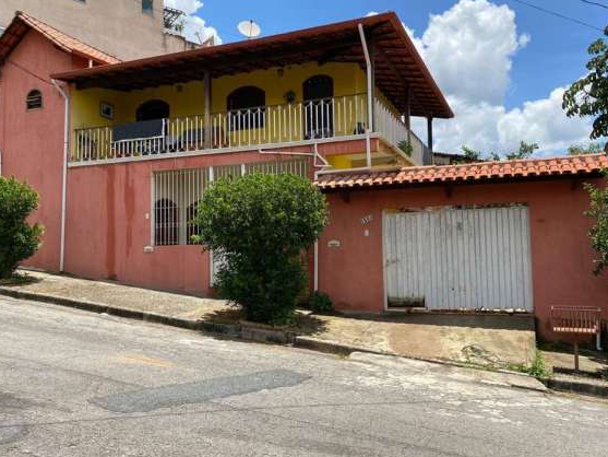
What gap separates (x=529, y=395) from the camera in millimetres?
6493

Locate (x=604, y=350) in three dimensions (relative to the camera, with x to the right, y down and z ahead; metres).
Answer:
(5.03, 2.04, 8.85)

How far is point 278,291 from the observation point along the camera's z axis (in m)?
9.23

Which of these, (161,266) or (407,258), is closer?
(407,258)

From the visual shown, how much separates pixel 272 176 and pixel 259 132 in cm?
366

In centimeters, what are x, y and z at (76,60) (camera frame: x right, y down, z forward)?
(-611, -451, 1468)

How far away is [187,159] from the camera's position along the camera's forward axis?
12.8 metres

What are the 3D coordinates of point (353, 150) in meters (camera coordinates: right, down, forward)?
(1.03, -1.64, 11.25)

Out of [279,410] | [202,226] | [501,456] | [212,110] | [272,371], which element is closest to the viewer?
[501,456]

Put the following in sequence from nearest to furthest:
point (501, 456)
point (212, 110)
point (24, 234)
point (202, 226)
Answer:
point (501, 456)
point (202, 226)
point (24, 234)
point (212, 110)

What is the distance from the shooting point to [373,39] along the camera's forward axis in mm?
11391

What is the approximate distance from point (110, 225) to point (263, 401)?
9497mm

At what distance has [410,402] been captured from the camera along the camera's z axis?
5.61 metres

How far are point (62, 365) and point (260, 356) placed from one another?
8.22 feet

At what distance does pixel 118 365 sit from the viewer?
20.8ft

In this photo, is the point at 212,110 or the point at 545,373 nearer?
the point at 545,373

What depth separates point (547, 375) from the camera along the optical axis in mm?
7222

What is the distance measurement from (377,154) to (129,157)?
240 inches

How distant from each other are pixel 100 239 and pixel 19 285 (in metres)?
2.19

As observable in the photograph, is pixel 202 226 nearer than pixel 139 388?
No

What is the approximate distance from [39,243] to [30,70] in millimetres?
5677

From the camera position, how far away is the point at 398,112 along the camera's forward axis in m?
17.2

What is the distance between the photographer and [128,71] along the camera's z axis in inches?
529
